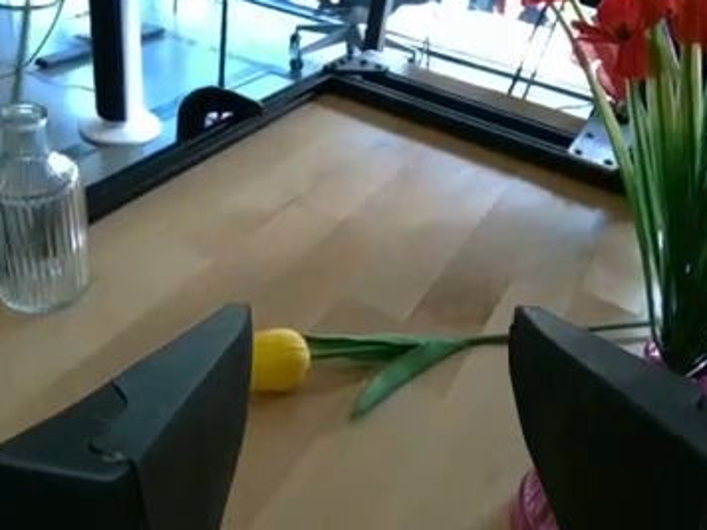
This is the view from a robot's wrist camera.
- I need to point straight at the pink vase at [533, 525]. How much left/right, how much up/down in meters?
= 0.100 to the right, 0.189 down
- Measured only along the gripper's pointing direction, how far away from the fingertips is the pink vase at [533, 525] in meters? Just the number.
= 0.150
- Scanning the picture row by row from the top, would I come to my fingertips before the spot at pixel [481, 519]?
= yes
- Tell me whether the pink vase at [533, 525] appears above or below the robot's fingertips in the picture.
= below
